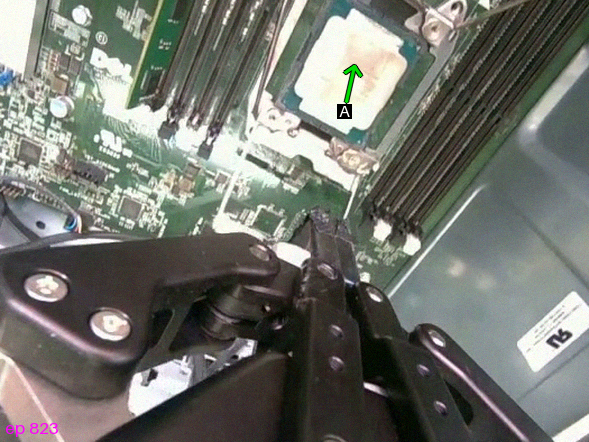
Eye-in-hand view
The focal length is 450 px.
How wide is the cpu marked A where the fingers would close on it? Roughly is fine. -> About 44 mm.
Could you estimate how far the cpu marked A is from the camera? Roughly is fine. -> About 206 mm.
